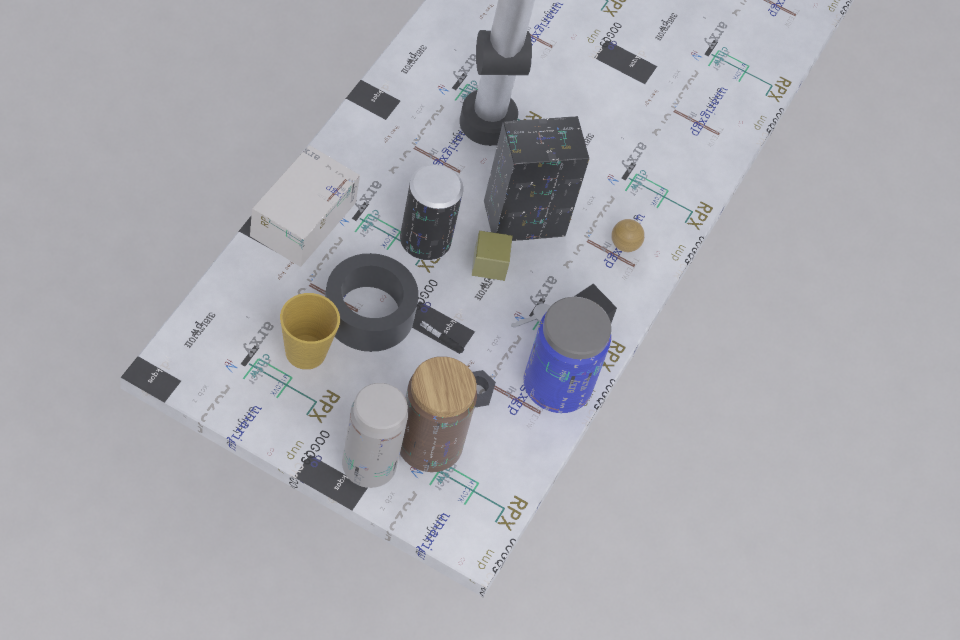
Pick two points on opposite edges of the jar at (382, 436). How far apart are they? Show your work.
Physical span ≈ 6.3 cm
Edges: (347, 429), (402, 440)
Apparent span = √((402 − 347)² + (440 − 429)²) = 56 px
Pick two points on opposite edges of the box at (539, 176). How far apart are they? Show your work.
Physical span ≈ 11.4 cm
Edges: (492, 165), (580, 187)
Apparent span = √((580 − 492)² + (187 − 165)²) = 91 px
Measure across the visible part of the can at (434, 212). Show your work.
Physical span ≈ 6.4 cm
Edges: (405, 206), (456, 218)
Apparent span = √((456 − 405)² + (218 − 206)²) = 52 px
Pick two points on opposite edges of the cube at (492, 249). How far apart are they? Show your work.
Physical span ≈ 5.5 cm
Edges: (488, 277), (495, 233)
Apparent span = √((495 − 488)² + (277 − 233)²) = 45 px
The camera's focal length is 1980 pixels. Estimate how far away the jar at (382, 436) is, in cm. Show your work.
Depth = focal length × physical span / apparent span = 1980 × 6.3 / 56 = 222.8 cm
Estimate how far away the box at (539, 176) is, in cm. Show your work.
Depth = focal length × physical span / apparent span = 1980 × 11.4 / 91 = 248.0 cm
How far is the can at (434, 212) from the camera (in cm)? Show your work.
Depth = focal length × physical span / apparent span = 1980 × 6.4 / 52 = 243.7 cm
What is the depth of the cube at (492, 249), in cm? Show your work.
Depth = focal length × physical span / apparent span = 1980 × 5.5 / 45 = 242.0 cm
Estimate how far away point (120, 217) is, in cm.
328.3
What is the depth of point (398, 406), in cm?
221.2
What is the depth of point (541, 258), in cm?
252.5
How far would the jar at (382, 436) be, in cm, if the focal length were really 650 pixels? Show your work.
Depth = focal length × physical span / apparent span = 650 × 6.3 / 56 = 73.1 cm
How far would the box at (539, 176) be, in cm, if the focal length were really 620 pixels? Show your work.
Depth = focal length × physical span / apparent span = 620 × 11.4 / 91 = 77.7 cm
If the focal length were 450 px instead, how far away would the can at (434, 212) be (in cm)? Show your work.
Depth = focal length × physical span / apparent span = 450 × 6.4 / 52 = 55.4 cm
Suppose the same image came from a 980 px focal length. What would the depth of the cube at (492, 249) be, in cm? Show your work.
Depth = focal length × physical span / apparent span = 980 × 5.5 / 45 = 119.8 cm
